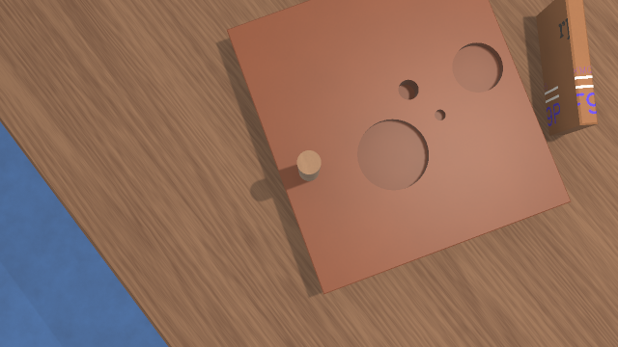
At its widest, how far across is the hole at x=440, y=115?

5 mm

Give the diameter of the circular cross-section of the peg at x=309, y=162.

10 mm

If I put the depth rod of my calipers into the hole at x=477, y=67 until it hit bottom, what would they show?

5 mm

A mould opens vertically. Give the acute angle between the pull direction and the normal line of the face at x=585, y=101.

0°

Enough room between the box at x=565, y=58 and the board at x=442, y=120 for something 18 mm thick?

no

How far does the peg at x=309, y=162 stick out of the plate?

41 mm

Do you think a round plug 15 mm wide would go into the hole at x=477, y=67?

yes

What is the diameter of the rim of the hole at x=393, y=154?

34 mm

